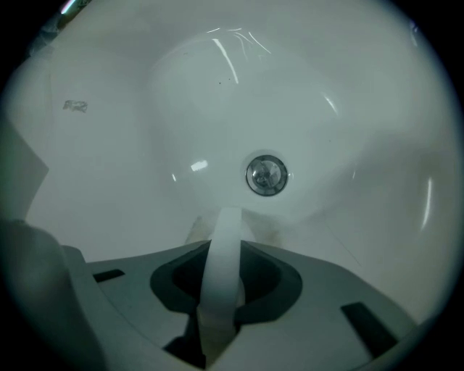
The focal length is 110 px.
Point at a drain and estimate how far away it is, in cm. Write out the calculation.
Position in the image: (267, 175)
Edges: (252, 161), (281, 190)
Span in the image = sqrt((281 - 252)^2 + (190 - 161)^2) = 41 px
True span: about 6.8 cm
Distance = focal length * true span / span in the image = 110 * 6.8 / 41 = 18.2 cm
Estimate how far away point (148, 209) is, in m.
0.196
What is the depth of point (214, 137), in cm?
18.8
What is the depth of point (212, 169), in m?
0.188
